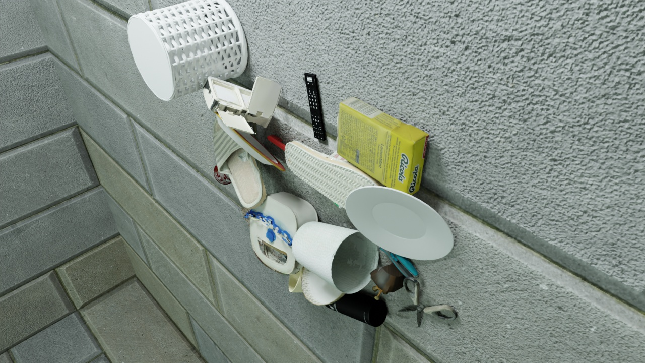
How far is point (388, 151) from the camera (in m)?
0.790
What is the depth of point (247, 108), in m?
0.908
